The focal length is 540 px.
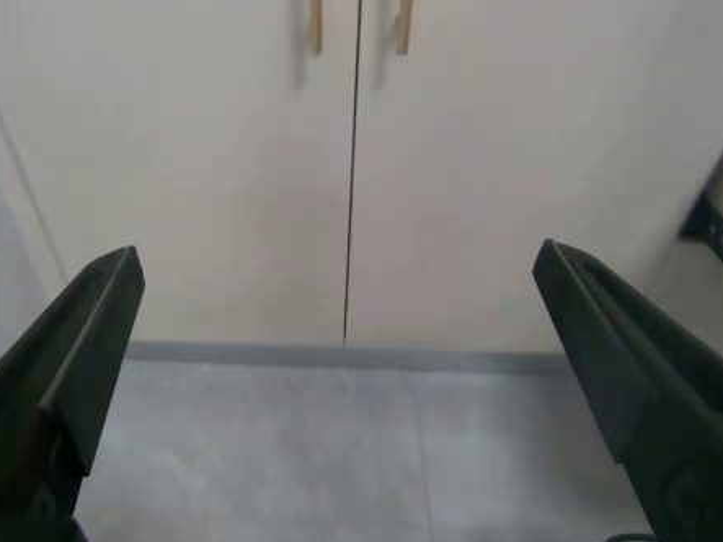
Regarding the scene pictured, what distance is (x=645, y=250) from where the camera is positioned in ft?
2.446

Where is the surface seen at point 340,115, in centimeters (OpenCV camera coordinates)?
(-2.5, -17.3, 59.6)

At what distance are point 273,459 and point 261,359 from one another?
0.193 m

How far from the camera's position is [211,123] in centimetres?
59.1

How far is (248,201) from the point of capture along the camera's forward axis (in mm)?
666

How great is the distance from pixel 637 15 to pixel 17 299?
31.00 inches

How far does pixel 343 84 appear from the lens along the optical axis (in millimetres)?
572

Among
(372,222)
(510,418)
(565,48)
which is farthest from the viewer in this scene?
(510,418)

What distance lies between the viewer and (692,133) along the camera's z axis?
24.84 inches

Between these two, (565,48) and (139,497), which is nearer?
(565,48)

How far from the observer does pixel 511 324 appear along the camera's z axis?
0.841 meters

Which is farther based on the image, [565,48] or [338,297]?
[338,297]

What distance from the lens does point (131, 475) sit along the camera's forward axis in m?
0.783

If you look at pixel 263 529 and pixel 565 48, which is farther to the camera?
pixel 263 529

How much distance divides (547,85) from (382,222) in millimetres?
242

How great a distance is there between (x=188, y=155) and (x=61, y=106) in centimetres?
14.8

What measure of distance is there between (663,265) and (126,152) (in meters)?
0.718

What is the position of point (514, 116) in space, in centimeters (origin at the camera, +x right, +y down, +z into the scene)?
(16.6, -16.9, 60.7)

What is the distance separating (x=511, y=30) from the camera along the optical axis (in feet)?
1.786

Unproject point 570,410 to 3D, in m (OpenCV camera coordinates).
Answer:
(0.357, 0.242, 0.950)

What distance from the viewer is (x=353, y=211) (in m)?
0.685

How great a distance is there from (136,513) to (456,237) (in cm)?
61.0

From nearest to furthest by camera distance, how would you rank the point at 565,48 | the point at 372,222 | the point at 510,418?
the point at 565,48
the point at 372,222
the point at 510,418
